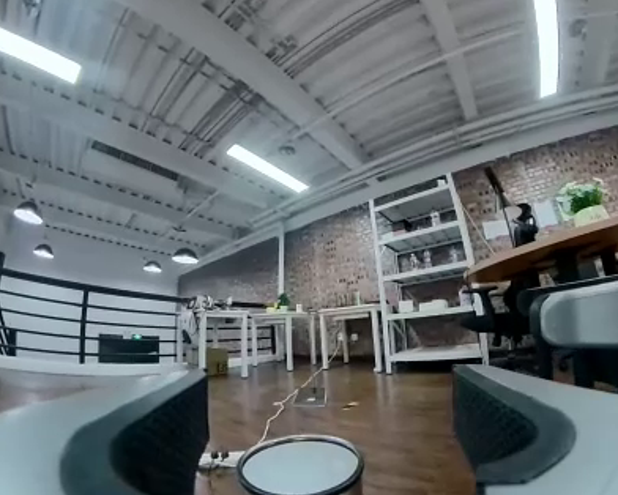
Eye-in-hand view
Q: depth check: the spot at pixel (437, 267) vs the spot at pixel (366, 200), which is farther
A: The spot at pixel (366, 200).
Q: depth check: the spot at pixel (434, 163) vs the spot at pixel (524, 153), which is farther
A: The spot at pixel (434, 163).
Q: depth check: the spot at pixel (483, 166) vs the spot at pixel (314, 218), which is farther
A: The spot at pixel (314, 218).
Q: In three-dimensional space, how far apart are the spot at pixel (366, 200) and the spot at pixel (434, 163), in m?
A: 1.17 meters.
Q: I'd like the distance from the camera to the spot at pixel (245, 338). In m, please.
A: 2.58 meters.
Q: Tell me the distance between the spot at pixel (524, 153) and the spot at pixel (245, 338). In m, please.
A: 4.06 meters.
